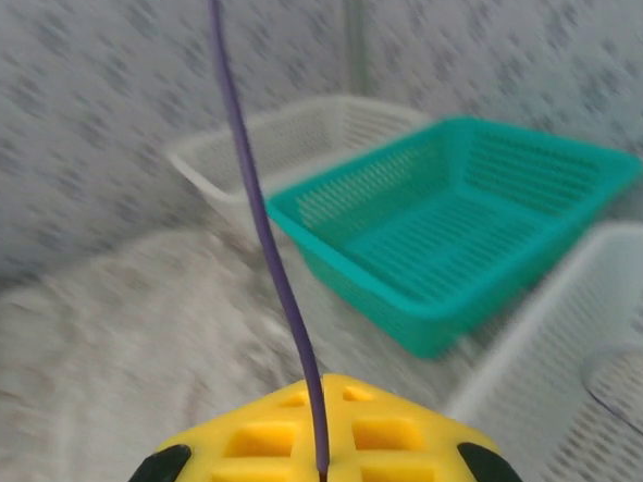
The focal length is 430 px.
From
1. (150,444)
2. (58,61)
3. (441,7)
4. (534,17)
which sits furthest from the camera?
(441,7)

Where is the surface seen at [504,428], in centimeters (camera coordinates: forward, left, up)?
(27.5, -11.8, -12.1)

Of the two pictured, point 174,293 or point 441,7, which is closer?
point 174,293

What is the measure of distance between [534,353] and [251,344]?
0.271 metres

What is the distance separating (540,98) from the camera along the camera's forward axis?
1.777 feet

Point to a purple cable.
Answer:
(258, 227)

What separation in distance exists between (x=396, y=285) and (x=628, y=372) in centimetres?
22.5

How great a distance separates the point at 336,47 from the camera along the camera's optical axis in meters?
0.775

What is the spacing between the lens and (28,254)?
0.627 m

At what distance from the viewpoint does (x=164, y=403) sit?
0.399 m

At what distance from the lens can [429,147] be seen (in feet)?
1.976

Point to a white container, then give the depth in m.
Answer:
(295, 138), 0.777 m

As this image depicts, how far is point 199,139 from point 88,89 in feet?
0.556

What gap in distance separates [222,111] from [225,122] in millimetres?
19

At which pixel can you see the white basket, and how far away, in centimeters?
(605, 340), 37.7 centimeters

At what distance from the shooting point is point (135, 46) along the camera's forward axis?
0.591 metres

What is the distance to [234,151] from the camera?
72.1cm

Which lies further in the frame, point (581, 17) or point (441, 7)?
point (441, 7)

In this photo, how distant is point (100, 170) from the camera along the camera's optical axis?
25.00 inches

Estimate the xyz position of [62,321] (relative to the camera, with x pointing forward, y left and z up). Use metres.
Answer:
(0.514, 0.317, -0.099)

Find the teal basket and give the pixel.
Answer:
(481, 220)
